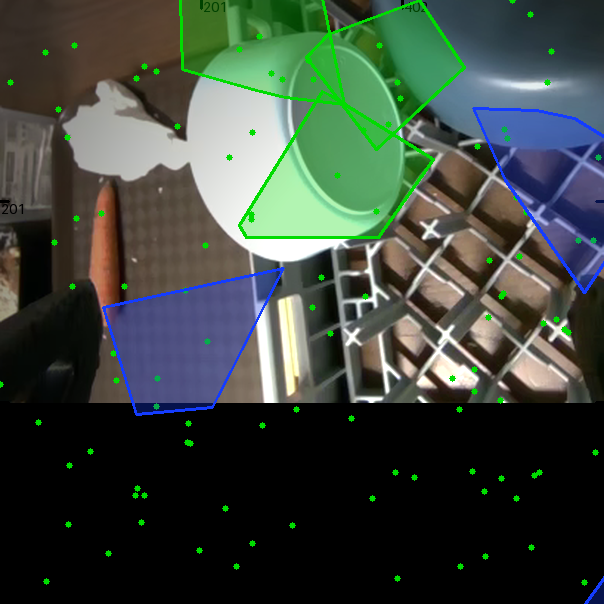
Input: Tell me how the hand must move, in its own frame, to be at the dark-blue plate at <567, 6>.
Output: Roughly 10 cm to the right, 4 cm up and 15 cm forward.
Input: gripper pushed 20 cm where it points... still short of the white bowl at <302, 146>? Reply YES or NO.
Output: NO.
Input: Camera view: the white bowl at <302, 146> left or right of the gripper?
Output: Hmm, left.
